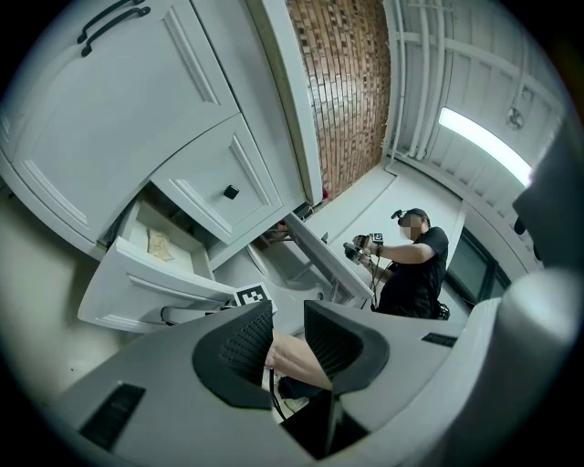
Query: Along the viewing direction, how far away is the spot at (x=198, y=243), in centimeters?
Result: 40
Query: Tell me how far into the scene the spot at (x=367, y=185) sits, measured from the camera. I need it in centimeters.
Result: 154
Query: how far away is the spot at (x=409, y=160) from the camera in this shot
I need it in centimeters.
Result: 142
